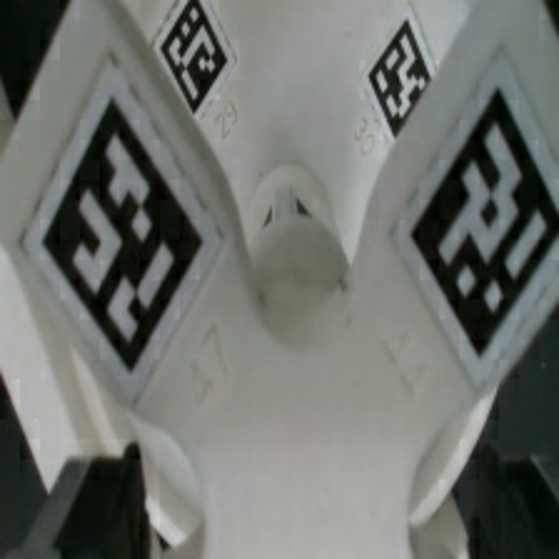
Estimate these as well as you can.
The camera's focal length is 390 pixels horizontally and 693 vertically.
(1) Depth estimate for the spot at pixel <21, 350>, please. (Unit: inches)
Solution: 6.6
(2) Give the depth of the spot at pixel <168, 165> relative to the camera. (Unit: inches)
Solution: 2.6
(3) hey which is further back, the spot at pixel <475, 68> or the spot at pixel <450, 492>
Solution: spot at pixel <450, 492>
(4) Hey, which is nearer the camera, the spot at pixel <305, 213> or the spot at pixel <535, 73>?
Solution: spot at pixel <535, 73>
